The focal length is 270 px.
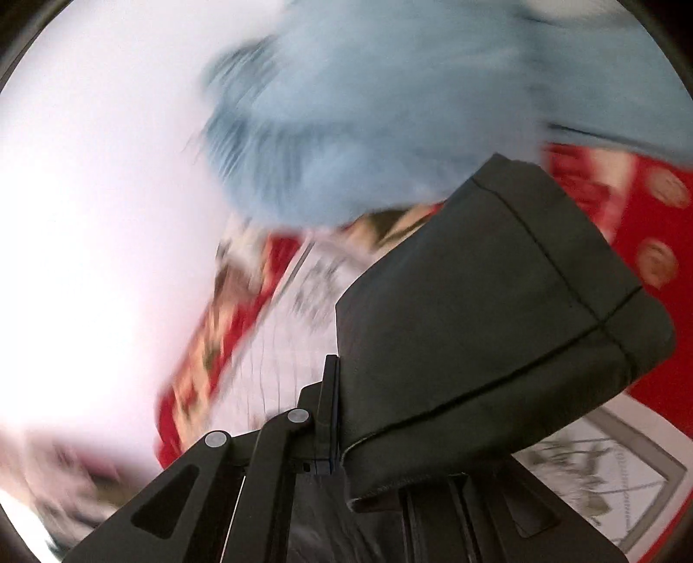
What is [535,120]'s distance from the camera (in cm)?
18.2

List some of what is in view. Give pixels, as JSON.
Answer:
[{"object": "light blue quilt", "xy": [367, 108]}, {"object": "white patterned sheet", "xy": [606, 472]}]

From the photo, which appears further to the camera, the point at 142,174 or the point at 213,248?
the point at 213,248

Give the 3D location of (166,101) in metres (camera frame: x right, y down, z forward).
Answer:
(-0.522, -0.551, 0.489)

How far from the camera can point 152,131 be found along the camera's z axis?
51.3 centimetres

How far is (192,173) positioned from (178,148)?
9.8 centimetres

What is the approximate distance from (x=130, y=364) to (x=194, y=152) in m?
0.793

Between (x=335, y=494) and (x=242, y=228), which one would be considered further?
(x=242, y=228)

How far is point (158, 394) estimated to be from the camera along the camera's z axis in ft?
2.779

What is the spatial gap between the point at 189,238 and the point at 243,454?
0.828 m

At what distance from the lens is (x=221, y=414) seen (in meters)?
0.469

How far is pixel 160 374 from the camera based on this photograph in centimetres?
82.7

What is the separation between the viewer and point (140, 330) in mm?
731

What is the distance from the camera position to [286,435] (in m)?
0.066

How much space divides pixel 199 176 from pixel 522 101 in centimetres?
79.5

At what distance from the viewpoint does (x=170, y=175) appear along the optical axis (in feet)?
1.993

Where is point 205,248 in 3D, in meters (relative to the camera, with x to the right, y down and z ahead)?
(-0.446, -0.136, 0.760)

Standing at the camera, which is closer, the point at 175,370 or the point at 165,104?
the point at 165,104
